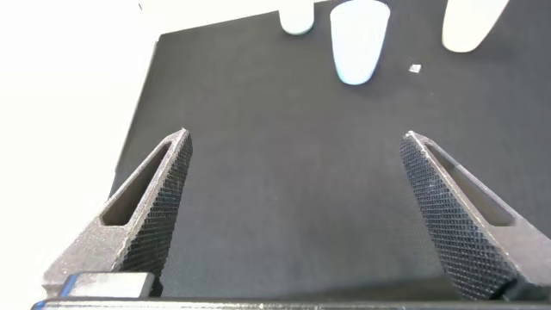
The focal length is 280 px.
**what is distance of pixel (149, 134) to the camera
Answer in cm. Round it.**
47 cm

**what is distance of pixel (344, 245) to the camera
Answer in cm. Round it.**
30 cm

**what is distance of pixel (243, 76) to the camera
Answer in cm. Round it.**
51 cm

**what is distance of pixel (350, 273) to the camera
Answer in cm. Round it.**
29 cm

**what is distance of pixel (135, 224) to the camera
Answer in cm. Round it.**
8 cm

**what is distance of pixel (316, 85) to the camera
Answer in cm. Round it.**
46 cm

